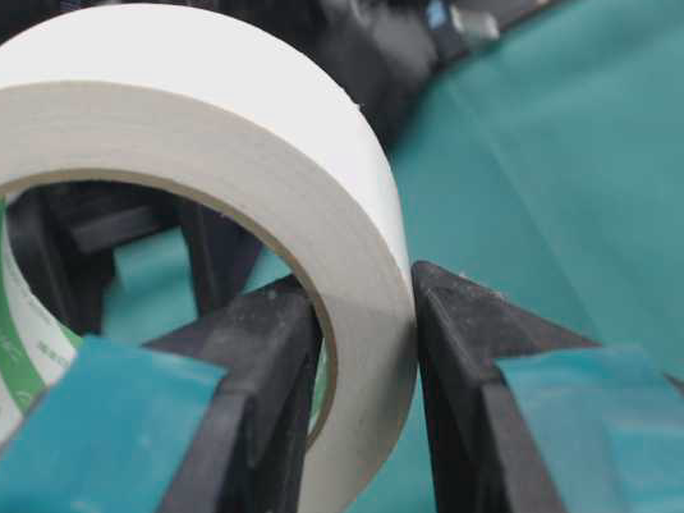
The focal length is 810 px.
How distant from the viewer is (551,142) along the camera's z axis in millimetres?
554

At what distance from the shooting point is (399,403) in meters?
0.14

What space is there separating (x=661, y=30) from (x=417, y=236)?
0.23 meters

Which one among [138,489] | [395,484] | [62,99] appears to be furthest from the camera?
[395,484]

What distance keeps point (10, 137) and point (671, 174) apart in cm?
44.7

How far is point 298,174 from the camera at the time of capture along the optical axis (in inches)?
4.56

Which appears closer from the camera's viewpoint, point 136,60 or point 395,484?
point 136,60

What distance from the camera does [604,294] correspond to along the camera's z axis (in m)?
0.45

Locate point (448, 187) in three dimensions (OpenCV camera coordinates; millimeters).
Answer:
(75, -49, 575)

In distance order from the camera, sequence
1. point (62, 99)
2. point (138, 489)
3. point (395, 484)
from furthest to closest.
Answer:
point (395, 484)
point (62, 99)
point (138, 489)

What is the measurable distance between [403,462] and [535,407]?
37.8 cm

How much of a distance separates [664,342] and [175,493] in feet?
1.27

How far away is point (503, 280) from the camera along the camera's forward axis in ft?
1.62

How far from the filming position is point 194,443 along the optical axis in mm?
73

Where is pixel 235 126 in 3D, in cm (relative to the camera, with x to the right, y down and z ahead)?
(-1.5, -1.8, 11.1)

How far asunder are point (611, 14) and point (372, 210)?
21.64 inches

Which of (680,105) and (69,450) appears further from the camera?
(680,105)

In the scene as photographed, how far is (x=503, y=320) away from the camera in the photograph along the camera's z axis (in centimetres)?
10.7

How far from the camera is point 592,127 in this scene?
0.55 meters

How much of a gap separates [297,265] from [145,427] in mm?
53

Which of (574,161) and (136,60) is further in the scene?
(574,161)

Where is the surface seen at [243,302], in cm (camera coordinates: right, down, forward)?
(-1.4, 0.7, 11.8)

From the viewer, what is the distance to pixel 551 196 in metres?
0.52
